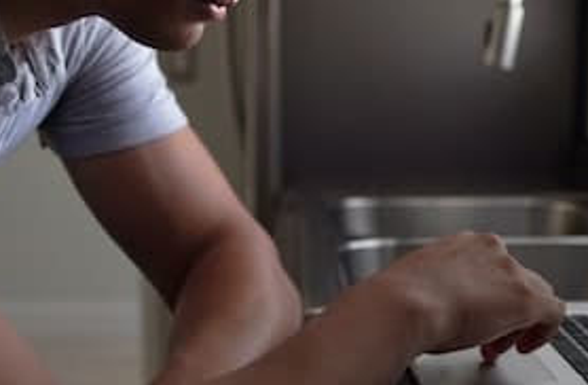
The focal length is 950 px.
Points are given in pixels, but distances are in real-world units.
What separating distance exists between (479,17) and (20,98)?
1371 millimetres

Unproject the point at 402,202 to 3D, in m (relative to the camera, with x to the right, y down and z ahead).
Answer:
(0.19, 0.02, 1.68)

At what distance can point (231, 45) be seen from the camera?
8.61ft

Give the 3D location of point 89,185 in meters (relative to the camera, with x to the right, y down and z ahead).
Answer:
(-0.23, -0.01, 1.11)

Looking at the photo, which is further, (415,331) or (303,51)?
(303,51)

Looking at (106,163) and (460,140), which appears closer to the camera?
(106,163)

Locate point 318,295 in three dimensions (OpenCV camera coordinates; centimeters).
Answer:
(3, 11, 99)

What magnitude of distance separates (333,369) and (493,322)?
15 cm

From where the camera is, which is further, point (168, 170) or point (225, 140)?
point (225, 140)

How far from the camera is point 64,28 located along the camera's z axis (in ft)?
3.13

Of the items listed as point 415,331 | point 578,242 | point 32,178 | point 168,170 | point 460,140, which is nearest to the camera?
point 415,331

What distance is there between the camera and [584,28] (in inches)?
81.4

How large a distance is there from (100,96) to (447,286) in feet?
1.79

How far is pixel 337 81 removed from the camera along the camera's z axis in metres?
2.12

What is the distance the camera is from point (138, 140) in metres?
1.07

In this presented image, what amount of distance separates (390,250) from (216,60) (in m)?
1.86

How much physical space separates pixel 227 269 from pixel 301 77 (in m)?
1.26

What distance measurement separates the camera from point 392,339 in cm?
58

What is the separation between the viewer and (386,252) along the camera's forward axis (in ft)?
4.44

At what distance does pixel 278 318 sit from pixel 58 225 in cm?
351

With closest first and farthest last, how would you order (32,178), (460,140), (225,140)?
1. (460,140)
2. (225,140)
3. (32,178)

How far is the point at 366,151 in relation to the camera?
6.99ft

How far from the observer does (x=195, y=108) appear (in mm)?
3156
